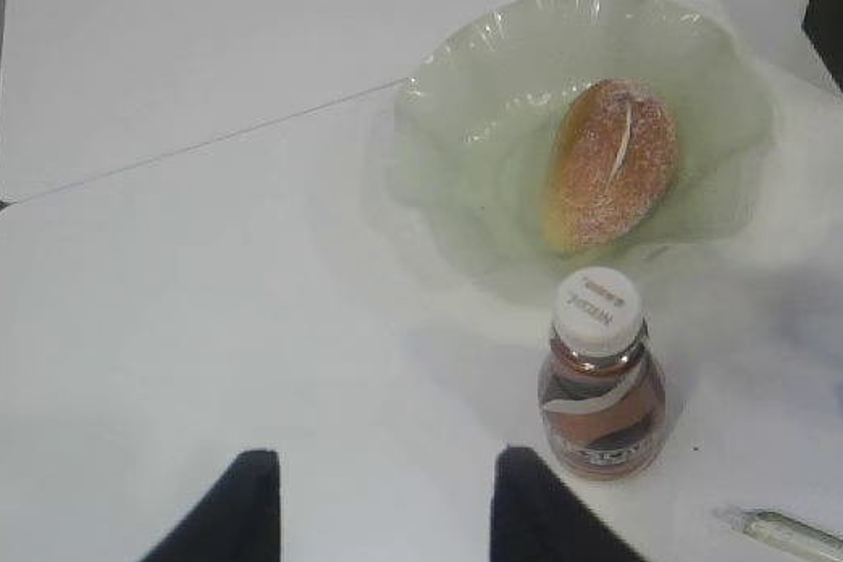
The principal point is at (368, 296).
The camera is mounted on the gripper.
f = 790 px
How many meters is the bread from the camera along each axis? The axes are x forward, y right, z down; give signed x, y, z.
(0.440, 0.135, -0.079)
